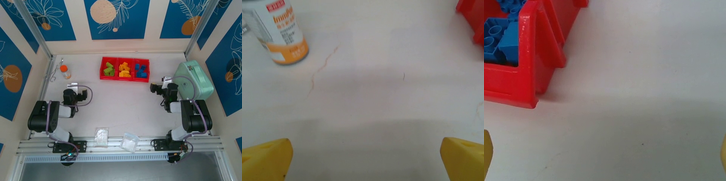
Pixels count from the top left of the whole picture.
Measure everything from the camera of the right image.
Question: Hey, is the hand aimed at the red container @ (486, 80) to within about 2 inches?
Answer: no

Question: how far forward along the gripper's pointing direction is the red container @ (486, 80) relative to the finger tips
Give it in inches. Reply in plain English.
Answer: Depth-wise, along the approach, the red container @ (486, 80) lies in front of the fingers by 2.8 inches.

